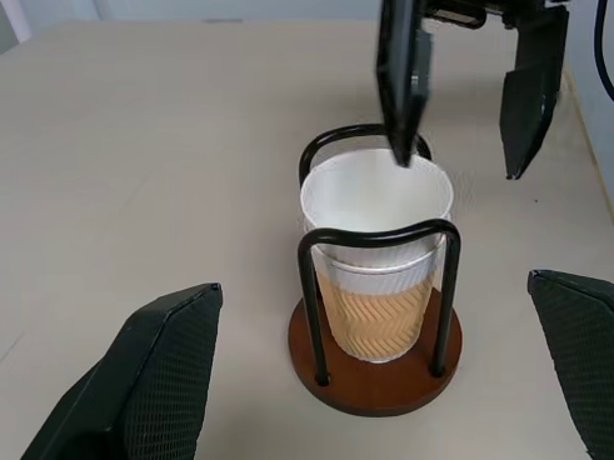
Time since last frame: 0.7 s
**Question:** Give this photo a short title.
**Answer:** Paper cups in a holder

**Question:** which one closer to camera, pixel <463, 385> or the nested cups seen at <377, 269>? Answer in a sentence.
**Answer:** That would be the nested cups seen at <377, 269>.

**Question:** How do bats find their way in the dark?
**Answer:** Many bats use echolocation, listening for echoes of their calls.

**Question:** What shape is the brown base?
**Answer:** Round, like a disc

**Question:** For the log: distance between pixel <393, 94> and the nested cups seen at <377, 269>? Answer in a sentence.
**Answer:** I'd say 74mm.

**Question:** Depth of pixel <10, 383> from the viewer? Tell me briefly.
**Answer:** Approximately 298mm.

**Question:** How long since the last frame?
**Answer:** 0.7 s

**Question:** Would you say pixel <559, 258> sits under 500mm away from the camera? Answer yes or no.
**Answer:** yes

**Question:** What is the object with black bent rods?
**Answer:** A cup holder

